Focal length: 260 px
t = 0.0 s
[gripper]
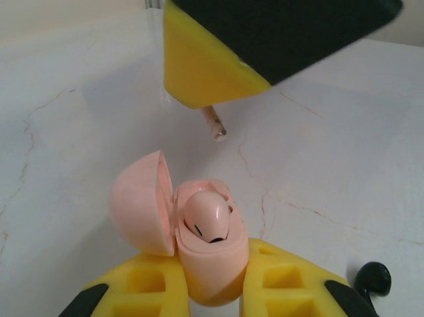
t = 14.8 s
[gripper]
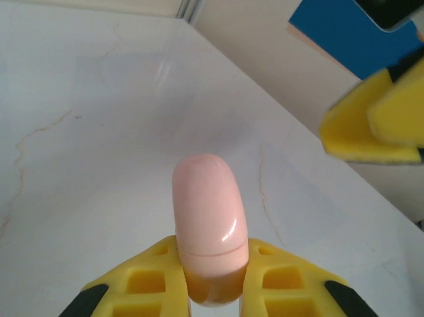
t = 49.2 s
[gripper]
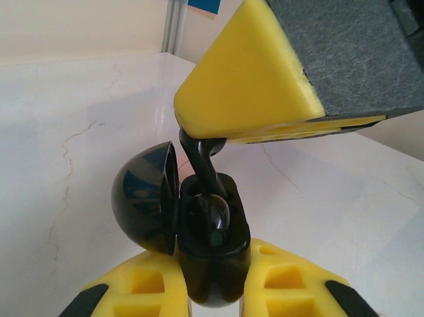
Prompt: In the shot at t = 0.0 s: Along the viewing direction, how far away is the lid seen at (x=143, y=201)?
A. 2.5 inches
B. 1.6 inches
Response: A.

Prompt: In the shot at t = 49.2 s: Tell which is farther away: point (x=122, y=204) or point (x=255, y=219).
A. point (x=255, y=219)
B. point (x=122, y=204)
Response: A.

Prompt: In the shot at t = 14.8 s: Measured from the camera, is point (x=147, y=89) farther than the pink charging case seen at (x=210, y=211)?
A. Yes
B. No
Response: A.

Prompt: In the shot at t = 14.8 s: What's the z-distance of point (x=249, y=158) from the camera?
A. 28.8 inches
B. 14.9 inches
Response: B.

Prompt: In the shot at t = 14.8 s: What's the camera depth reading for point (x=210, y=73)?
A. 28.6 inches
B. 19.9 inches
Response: B.

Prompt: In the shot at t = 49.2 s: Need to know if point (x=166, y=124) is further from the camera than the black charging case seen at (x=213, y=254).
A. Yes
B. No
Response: A.

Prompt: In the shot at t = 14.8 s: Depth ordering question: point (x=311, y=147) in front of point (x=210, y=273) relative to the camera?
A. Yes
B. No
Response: B.

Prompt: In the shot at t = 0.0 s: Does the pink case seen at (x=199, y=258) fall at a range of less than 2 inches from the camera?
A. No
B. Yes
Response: A.

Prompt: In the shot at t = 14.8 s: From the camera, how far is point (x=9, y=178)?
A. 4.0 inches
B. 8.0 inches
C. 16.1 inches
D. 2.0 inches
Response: B.

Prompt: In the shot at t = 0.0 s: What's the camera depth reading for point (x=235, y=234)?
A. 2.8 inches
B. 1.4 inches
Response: A.

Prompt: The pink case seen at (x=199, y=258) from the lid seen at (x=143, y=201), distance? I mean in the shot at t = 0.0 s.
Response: 0.8 inches.

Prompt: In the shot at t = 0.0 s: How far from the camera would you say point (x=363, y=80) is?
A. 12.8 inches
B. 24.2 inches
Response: A.

